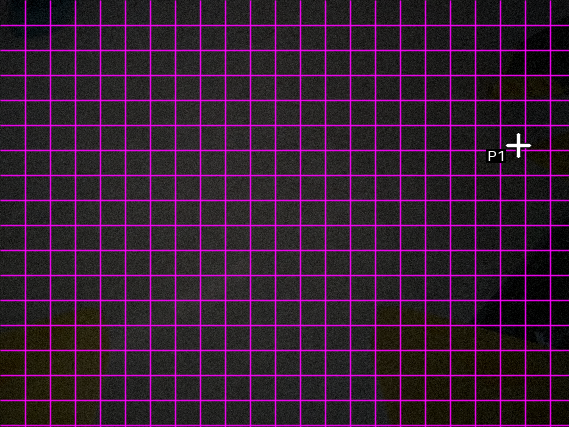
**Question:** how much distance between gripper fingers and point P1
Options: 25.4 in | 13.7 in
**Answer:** 13.7 in

